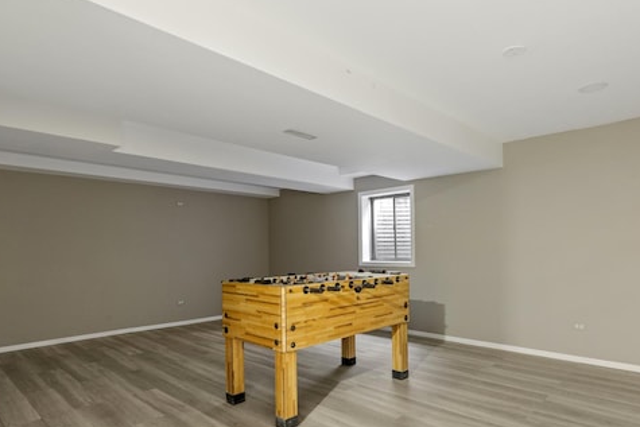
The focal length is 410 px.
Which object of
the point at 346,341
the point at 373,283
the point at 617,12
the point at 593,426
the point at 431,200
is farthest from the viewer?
the point at 431,200

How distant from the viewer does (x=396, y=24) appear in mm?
2413

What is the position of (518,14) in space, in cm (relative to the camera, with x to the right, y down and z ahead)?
(111, -111, 227)

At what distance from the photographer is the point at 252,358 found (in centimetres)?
471

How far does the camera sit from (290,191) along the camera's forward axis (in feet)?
26.0

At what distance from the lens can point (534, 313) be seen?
4.63 metres

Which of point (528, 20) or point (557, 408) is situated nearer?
point (528, 20)

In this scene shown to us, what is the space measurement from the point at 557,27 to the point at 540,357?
361 centimetres

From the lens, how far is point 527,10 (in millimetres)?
2233

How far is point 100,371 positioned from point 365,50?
4144mm

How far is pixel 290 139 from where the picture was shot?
3.84 metres

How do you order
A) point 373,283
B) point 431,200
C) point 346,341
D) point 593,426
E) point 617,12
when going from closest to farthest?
point 617,12 → point 593,426 → point 373,283 → point 346,341 → point 431,200

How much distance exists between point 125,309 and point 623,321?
653 centimetres

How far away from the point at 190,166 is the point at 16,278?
2869 mm

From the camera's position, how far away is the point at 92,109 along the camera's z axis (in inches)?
127

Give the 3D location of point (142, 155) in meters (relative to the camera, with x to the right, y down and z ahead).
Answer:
(-1.85, -0.60, 4.31)

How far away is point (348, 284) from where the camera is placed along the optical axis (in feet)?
11.5

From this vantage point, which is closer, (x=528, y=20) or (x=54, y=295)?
(x=528, y=20)

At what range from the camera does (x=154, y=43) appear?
2.12 m

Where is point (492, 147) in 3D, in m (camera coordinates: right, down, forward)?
(2.04, -0.78, 4.78)

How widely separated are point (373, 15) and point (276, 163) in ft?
11.4

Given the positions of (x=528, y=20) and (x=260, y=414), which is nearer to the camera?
(x=528, y=20)

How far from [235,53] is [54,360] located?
447 cm
